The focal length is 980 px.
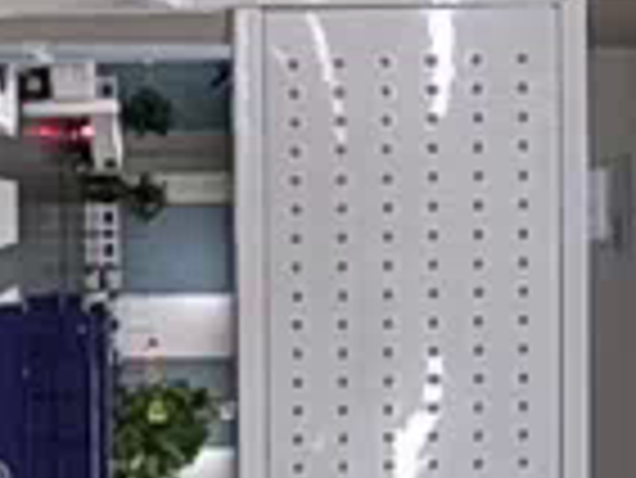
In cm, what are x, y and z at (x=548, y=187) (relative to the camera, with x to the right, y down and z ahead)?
(11.9, -2.8, 57.5)

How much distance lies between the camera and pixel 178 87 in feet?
39.837

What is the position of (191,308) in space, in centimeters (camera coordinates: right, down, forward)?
(-143.2, 78.5, 1099.9)

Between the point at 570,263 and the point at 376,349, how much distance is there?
11.4cm

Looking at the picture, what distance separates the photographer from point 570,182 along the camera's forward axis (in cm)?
57.7

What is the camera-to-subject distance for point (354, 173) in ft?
1.820

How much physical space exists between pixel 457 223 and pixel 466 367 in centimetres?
8.0

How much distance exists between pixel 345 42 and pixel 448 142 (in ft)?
0.256

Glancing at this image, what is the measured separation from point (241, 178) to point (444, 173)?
0.110 m

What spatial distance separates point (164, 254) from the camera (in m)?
11.248

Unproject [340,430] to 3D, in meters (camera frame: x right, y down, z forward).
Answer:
(0.010, 0.106, 0.560)

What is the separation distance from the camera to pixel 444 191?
56.4 cm

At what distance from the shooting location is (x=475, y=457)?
1.890ft

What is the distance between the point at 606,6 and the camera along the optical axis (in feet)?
8.356

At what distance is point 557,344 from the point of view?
580mm

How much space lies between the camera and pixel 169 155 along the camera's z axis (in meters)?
11.531

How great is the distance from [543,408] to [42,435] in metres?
0.928
